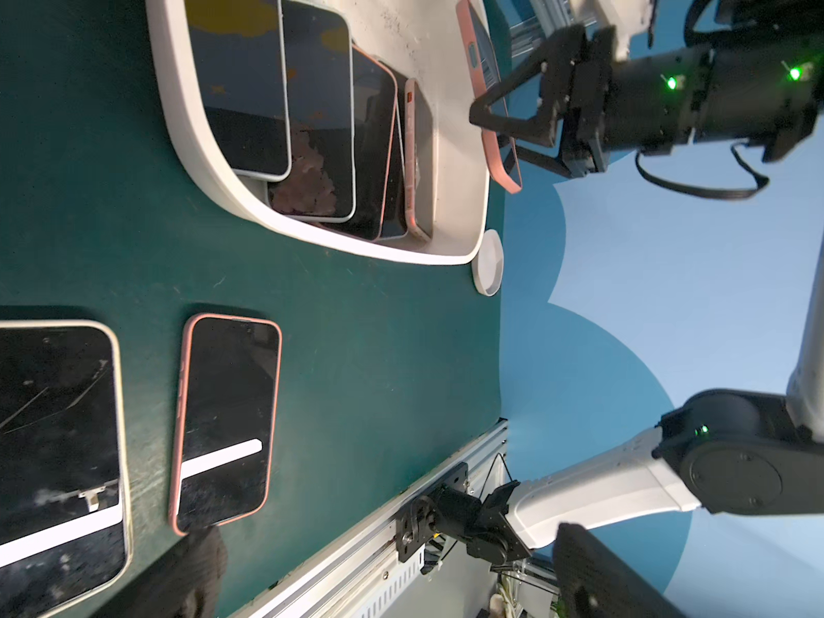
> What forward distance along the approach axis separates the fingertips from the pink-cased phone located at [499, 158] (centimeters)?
24.9 cm
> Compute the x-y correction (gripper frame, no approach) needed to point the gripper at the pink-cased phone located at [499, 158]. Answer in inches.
3.5 in to the right, then 3.0 in up
